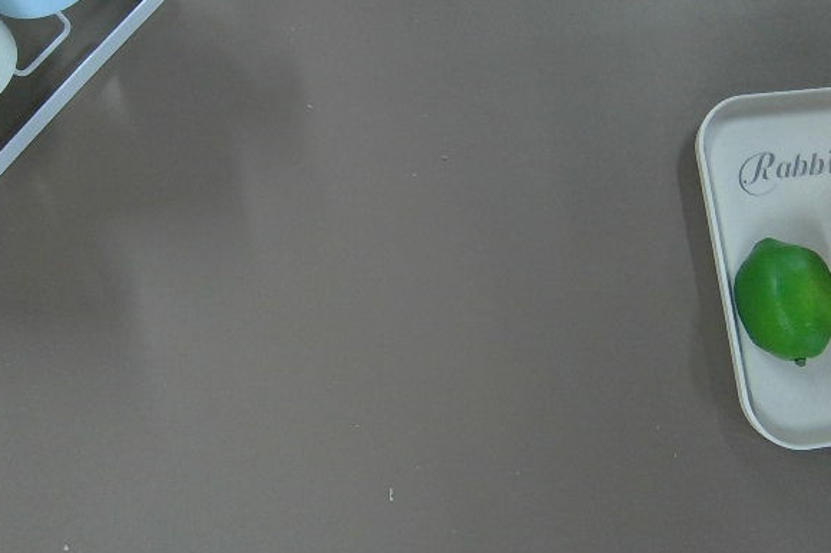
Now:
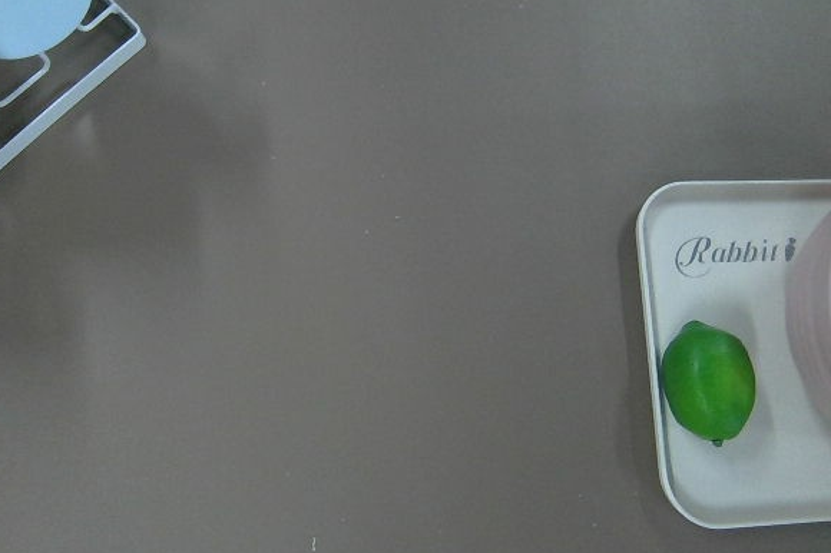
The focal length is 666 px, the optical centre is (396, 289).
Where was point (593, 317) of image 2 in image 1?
[658, 244]
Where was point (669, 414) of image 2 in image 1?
[746, 337]
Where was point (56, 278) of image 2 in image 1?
[101, 248]
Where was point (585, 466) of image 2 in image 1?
[661, 398]
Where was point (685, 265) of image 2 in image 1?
[749, 183]
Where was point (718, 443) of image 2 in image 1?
[801, 362]
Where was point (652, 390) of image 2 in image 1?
[726, 314]
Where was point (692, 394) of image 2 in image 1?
[772, 313]
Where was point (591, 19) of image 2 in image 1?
out of view
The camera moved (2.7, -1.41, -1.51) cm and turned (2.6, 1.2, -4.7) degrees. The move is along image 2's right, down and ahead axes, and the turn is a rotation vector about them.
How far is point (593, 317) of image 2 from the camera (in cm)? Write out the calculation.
In image 1: (658, 244)
Lens distortion: small
With the camera's turn undone = (658, 244) rotated by (-2.6, -1.2, 4.7) degrees = (643, 295)
Shift in x = 643 - 593 = 50 px
Pixels from centre = 643 - 396 = 247 px
Depth = (focal length * move right - pixels from centre * move ahead) / shift = (666 * 2.7 - 247 * (-1.51)) / 50 = (1798.2 - (-372.97)) / 50 = 2171.17 / 50 = 43.4 cm
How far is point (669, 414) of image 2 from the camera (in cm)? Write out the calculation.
In image 1: (746, 337)
Lens distortion: small
With the camera's turn undone = (746, 337) rotated by (-2.6, -1.2, 4.7) degrees = (724, 395)
Shift in x = 724 - 669 = 55 px
Pixels from centre = 724 - 396 = 328 px
Depth = (focal length * move right - pixels from centre * move ahead) / shift = (666 * 2.7 - 328 * (-1.51)) / 55 = (1798.2 - (-495.28)) / 55 = 2293.48 / 55 = 41.7 cm
